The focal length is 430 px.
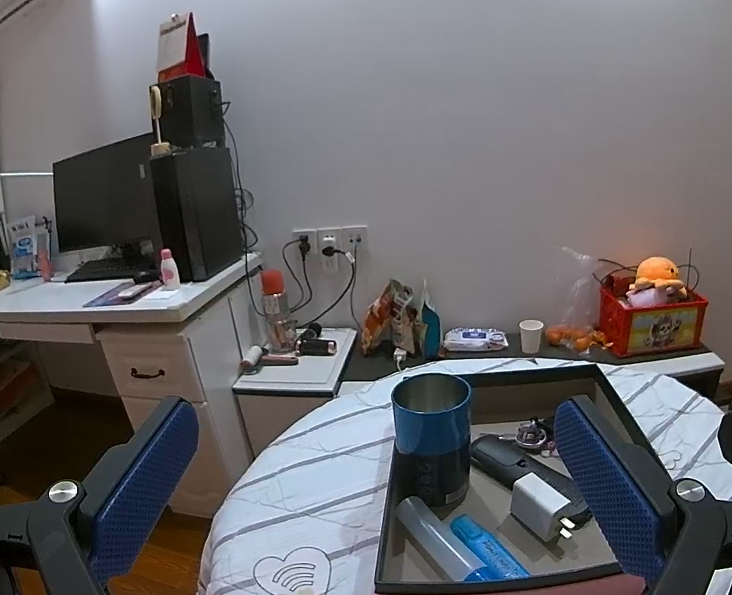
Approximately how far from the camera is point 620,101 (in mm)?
1089

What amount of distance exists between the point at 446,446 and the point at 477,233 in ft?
3.471

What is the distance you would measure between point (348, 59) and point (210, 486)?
1333 mm

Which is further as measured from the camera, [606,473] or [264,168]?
[264,168]

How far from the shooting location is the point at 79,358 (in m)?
1.773

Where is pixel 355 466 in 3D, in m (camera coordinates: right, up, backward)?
(-0.011, -0.173, -0.420)

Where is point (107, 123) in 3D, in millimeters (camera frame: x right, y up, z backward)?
(-995, 650, -1341)

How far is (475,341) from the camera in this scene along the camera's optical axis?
130.4cm

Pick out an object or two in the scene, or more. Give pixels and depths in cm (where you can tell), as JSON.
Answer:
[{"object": "blue cup", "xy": [430, 448], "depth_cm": 32.5}, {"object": "striped round table", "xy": [313, 486], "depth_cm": 39.3}, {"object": "clear tube", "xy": [439, 539]}, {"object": "blue tube", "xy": [488, 546], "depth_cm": 28.1}, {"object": "black remote", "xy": [506, 455], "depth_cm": 37.6}, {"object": "white charger", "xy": [541, 507], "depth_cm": 28.6}]

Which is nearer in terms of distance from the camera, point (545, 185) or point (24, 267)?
point (545, 185)

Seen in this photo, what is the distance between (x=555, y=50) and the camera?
1073mm

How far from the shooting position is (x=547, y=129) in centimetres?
115.9

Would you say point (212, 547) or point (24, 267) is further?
point (24, 267)

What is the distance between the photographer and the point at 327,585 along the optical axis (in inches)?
10.99

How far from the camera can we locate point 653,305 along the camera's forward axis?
1079 millimetres

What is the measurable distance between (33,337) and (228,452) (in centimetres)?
70.2

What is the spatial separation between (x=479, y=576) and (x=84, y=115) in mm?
1863

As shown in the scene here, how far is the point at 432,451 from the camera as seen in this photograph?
1.067 feet
